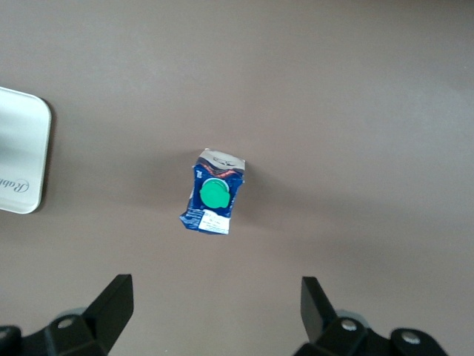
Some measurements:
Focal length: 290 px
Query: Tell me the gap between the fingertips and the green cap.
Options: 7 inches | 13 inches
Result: 7 inches
